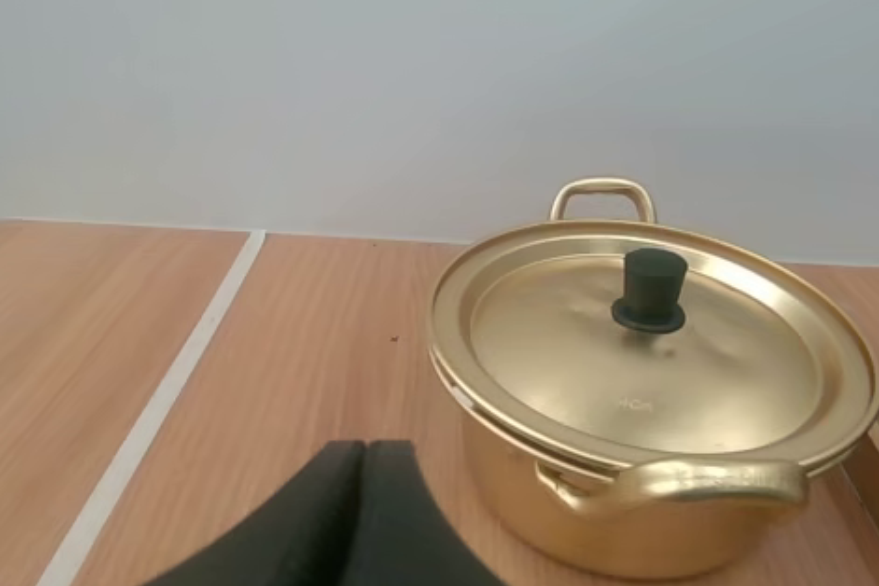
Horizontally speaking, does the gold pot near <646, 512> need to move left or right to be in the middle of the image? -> left
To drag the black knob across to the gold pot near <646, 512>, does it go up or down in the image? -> down
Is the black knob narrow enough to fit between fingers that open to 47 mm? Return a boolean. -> True
